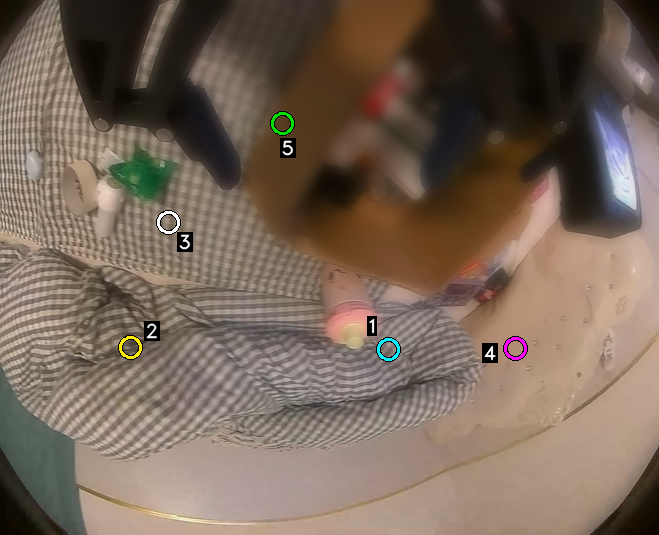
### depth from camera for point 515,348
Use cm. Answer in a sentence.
That's 90.8 cm.

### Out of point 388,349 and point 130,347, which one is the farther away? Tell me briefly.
Looks like point 388,349.

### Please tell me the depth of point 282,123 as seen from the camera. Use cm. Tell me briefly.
Close to 21.3 cm.

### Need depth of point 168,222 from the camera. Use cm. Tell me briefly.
Somewhere near 33.2 cm.

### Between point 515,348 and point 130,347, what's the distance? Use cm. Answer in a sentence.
It comes to 138.8 cm.

